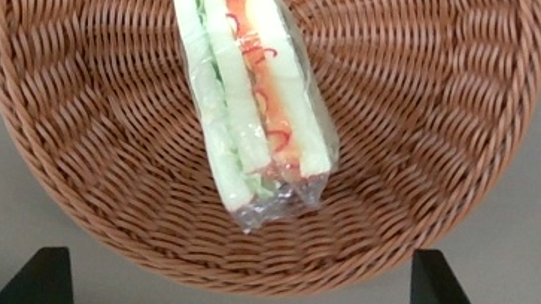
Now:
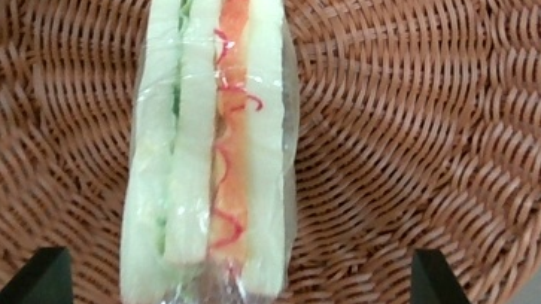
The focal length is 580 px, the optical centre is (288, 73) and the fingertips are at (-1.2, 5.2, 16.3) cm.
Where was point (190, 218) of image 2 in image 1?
[251, 136]
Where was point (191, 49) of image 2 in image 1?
[214, 33]
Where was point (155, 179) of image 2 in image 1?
[220, 124]
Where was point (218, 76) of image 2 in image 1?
[239, 44]
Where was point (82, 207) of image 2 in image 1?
[181, 190]
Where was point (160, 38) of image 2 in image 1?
[190, 34]
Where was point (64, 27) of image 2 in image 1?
[120, 60]
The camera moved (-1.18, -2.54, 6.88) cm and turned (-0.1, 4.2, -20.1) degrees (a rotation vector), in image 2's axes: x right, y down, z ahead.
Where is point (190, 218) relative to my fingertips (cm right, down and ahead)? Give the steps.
Same point in image 1: (251, 136)
Lens distortion: small
With the camera's turn undone = (251, 136) rotated by (0.1, -4.2, 20.1) degrees = (189, 111)
Disparity in y = 111 - 218 = -107 px
Pixels from centre = 111 - 73 = 38 px
Depth = (focal length × move down - pixels from centre × move ahead) / disparity = (580 × (-2.54) - 38 × 6.88) / (-107) = (-1473.2 - 261.44) / (-107) = -1734.64 / (-107) = 16.2 cm
Right of the camera = (x - centre x) × depth / focal length = (190 - 288) × 16.2 / 580 = -2.7 cm
Down from the camera = (y - centre y) × depth / focal length = (218 - 73) × 16.2 / 580 = 4.0 cm
From the fingertips = (right, down, depth) - fingertips = (-2.7, 4.0, 16.2) - (-1.2, 5.2, 16.3) = (-1.5, -1.2, -0.1) cm
Between the fingers? maybe
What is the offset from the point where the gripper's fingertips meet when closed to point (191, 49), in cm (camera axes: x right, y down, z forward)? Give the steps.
Same point in image 1: (214, 33)
Lens distortion: small
With the camera's turn undone = (214, 33) rotated by (0.1, -4.2, 20.1) degrees = (190, 1)
Disparity in y = 1 - 49 = -48 px
Pixels from centre = 1 - 73 = -72 px
Depth = (focal length × move down - pixels from centre × move ahead) / disparity = (580 × (-2.54) - (-72) × 6.88) / (-48) = (-1473.2 - (-495.36)) / (-48) = -977.84 / (-48) = 20.4 cm
Right of the camera = (x - centre x) × depth / focal length = (191 - 288) × 20.4 / 580 = -3.4 cm
Down from the camera = (y - centre y) × depth / focal length = (49 - 73) × 20.4 / 580 = -0.8 cm
From the fingertips = (right, down, depth) - fingertips = (-3.4, -0.8, 20.4) - (-1.2, 5.2, 16.3) = (-2.2, -6.0, 4.1) cm
Between the fingers? no
